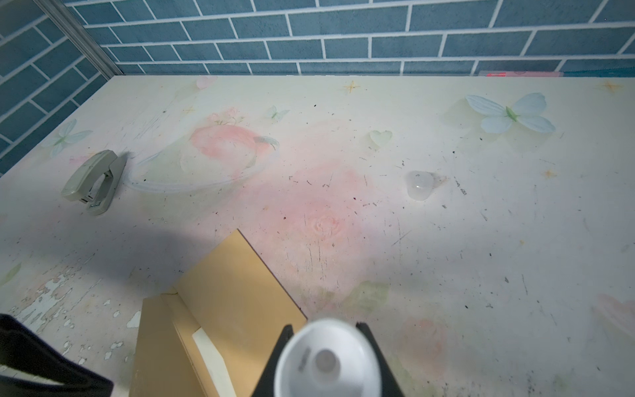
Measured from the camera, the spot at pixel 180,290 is 0.27m away.
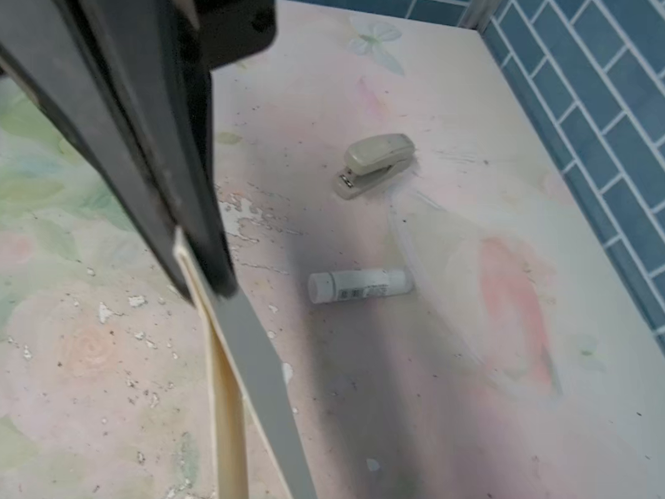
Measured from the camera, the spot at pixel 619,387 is 0.44m away.
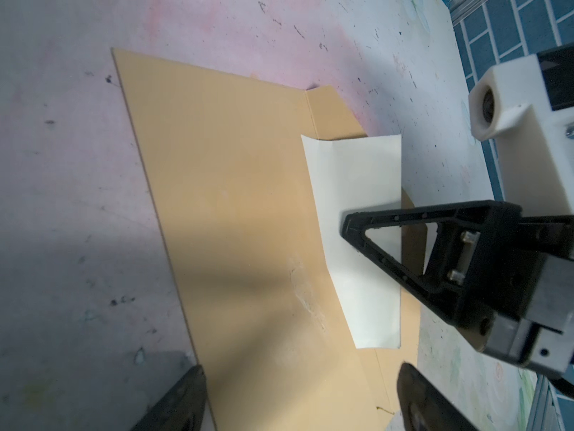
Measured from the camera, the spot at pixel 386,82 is 0.26m away.
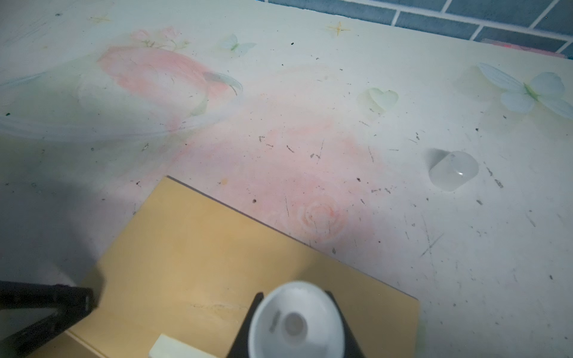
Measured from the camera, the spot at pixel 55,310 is 0.11m away.
